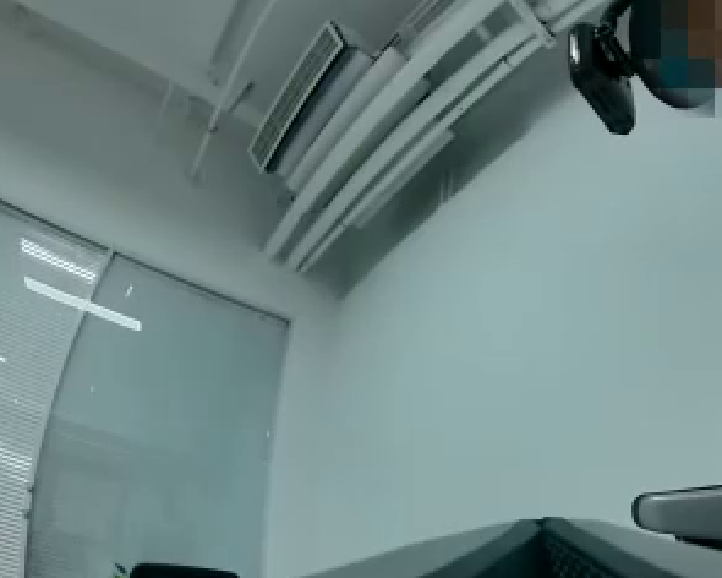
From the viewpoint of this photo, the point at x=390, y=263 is 2.26 m away.
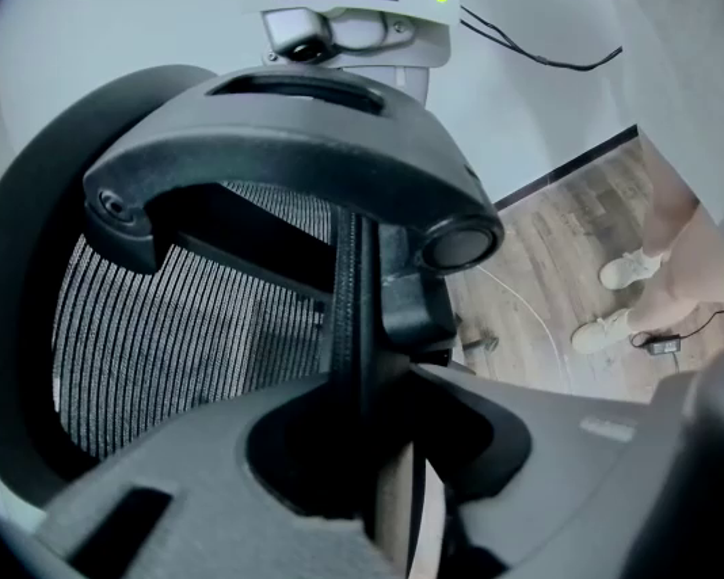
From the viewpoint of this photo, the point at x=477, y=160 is 0.65 m away.
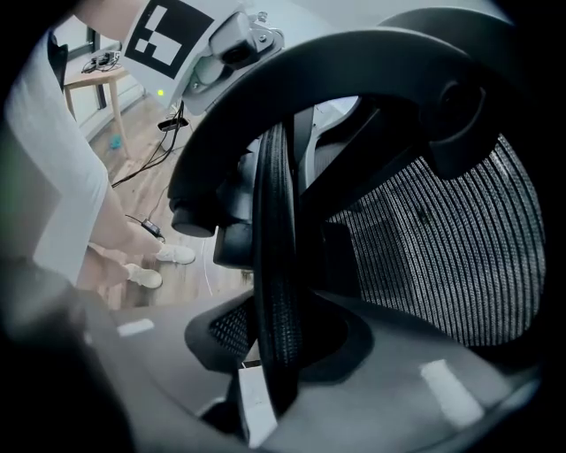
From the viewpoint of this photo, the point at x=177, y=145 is 0.93 m away.
